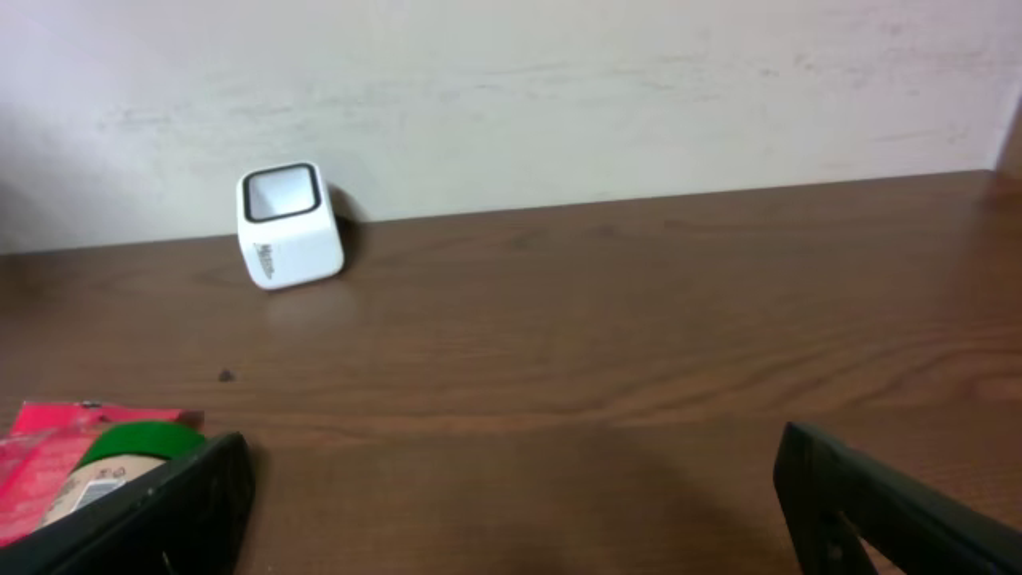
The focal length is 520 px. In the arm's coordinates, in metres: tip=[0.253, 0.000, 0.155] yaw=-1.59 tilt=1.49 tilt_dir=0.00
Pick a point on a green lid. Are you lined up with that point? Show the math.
Green lid: at (162, 440)
Going straight down, the gripper lands: below the picture
Error right in the picture ~ -0.182 m
Error up in the picture ~ 0.115 m
Picture right, in the arm's axes = (cos(yaw), sin(yaw)) = (cos(-1.59), sin(-1.59)) = (-0.019, -1.000)
Picture up, in the arm's axes = (-sin(yaw), cos(yaw)) = (1.000, -0.019)
Move = error right * picture right + error up * picture up = -0.182 * (-0.019, -1.000) + 0.115 * (1.000, -0.019) = (0.118, 0.180) m
Target = tip + move = (0.253, 0.000) + (0.118, 0.180) = (0.371, 0.180) m
Distance to move = sqrt(0.118**2 + 0.180**2) = 0.215 m
Lined up (within 0.02 m)? 0.215 >= 0.02, so no
